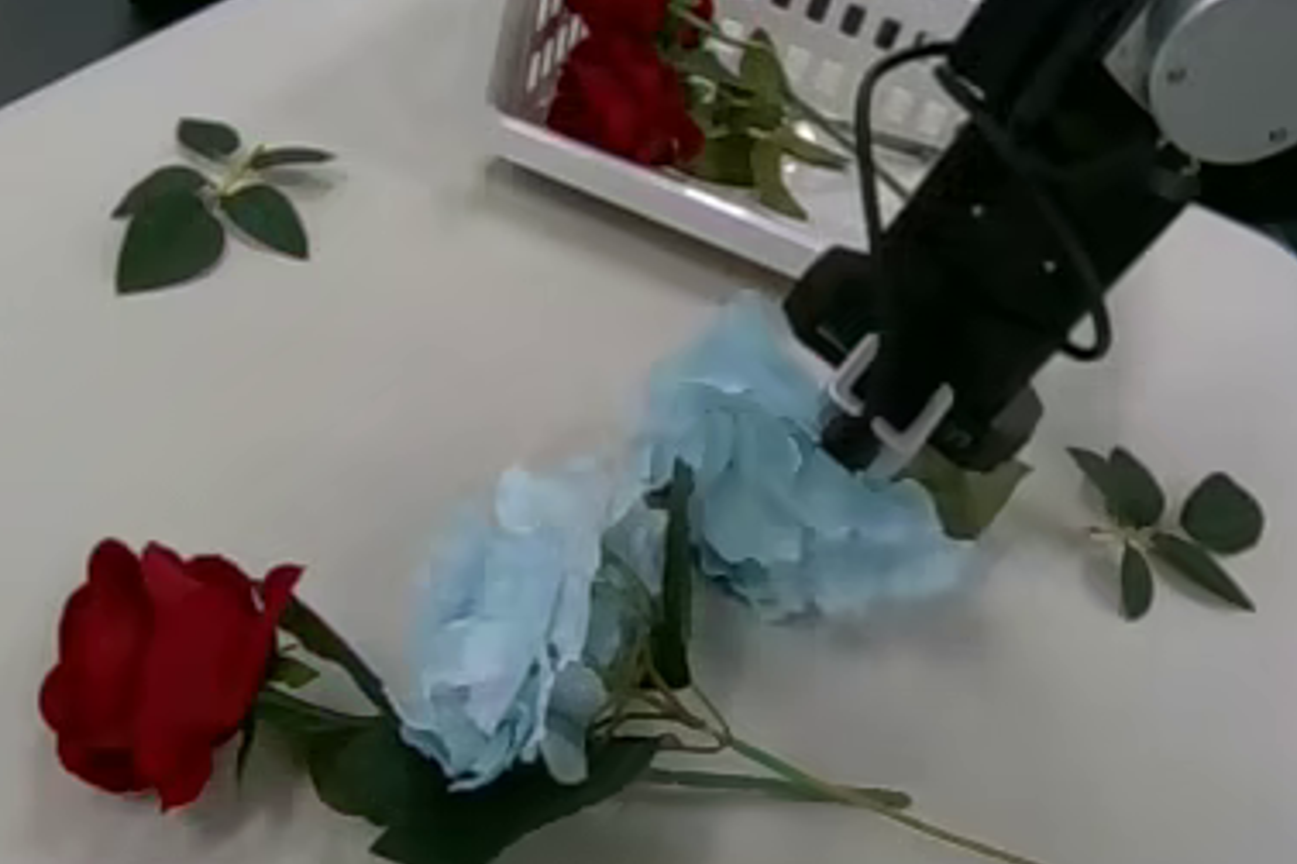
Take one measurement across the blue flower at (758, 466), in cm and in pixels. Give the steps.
Physical span ≈ 13.6 cm
Endpoints: (671, 362), (874, 605)
Span in pixels = √((874 − 671)² + (605 − 362)²) = 317 px
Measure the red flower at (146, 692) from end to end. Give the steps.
Physical span ≈ 7.6 cm
Endpoints: (115, 788), (190, 563)
Span in pixels = √((190 − 115)² + (788 − 563)²) = 237 px
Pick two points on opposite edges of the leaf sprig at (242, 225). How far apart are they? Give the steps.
Physical span ≈ 9.1 cm
Endpoints: (124, 197), (308, 241)
Span in pixels = √((308 − 124)² + (241 − 197)²) = 189 px
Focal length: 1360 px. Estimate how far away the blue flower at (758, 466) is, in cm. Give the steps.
Distance from the camera = focal length × physical span ÷ span in pixels = 1360 × 13.6 ÷ 317 = 58.3 cm
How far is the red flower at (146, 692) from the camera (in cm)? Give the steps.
Distance from the camera = focal length × physical span ÷ span in pixels = 1360 × 7.6 ÷ 237 = 43.6 cm
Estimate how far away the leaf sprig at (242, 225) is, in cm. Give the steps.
Distance from the camera = focal length × physical span ÷ span in pixels = 1360 × 9.1 ÷ 189 = 65.5 cm
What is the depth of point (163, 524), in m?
0.53
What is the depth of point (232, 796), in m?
0.45
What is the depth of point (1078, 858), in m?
0.53
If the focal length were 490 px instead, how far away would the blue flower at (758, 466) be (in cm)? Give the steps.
Distance from the camera = focal length × physical span ÷ span in pixels = 490 × 13.6 ÷ 317 = 21.0 cm
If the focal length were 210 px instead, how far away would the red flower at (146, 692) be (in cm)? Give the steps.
Distance from the camera = focal length × physical span ÷ span in pixels = 210 × 7.6 ÷ 237 = 6.7 cm
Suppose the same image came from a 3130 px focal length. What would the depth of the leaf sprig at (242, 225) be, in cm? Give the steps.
Distance from the camera = focal length × physical span ÷ span in pixels = 3130 × 9.1 ÷ 189 = 150.7 cm
